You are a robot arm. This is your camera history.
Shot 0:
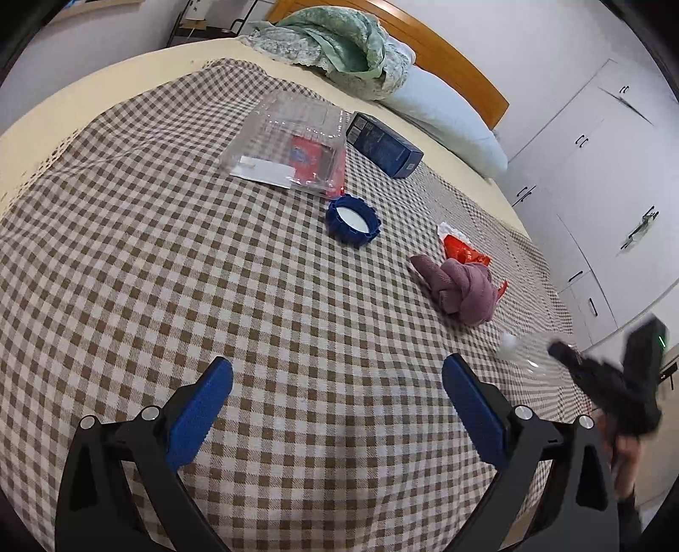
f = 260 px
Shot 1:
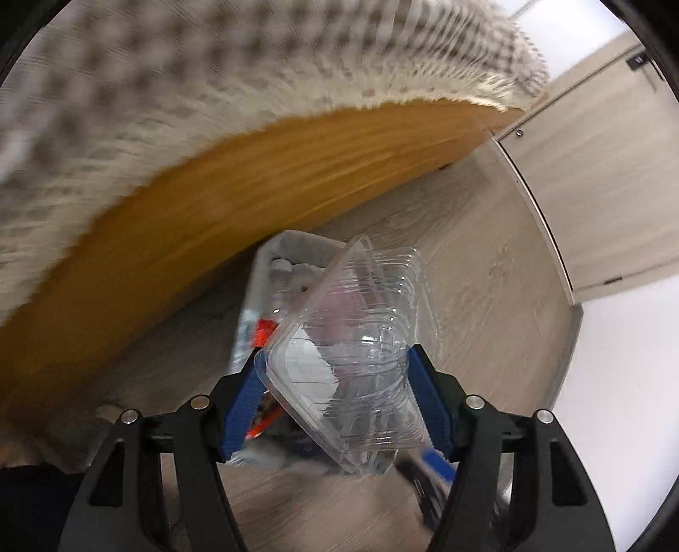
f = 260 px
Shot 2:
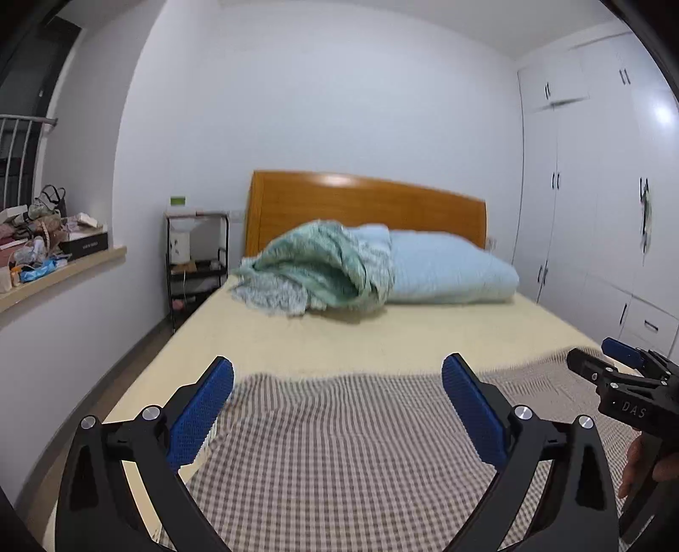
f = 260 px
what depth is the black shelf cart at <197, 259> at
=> 144.6 cm
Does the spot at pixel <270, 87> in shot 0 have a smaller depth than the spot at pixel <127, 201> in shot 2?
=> Yes
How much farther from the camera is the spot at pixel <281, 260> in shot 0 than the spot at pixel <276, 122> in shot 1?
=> 9.2 cm
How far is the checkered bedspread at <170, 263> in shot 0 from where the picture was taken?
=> 14.1 cm
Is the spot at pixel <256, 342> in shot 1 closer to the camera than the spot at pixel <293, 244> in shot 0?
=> No
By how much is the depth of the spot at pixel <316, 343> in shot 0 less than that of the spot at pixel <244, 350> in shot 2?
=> 47.0 cm
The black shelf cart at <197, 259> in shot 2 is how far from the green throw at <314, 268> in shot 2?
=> 98.0 cm
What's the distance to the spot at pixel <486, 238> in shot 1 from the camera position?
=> 67.5 cm
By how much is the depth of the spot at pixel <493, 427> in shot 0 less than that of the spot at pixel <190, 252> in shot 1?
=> 12.1 cm
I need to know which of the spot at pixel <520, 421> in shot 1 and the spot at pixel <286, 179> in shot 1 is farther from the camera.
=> The spot at pixel <286, 179> in shot 1
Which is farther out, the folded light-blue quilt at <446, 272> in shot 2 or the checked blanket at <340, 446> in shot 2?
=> The folded light-blue quilt
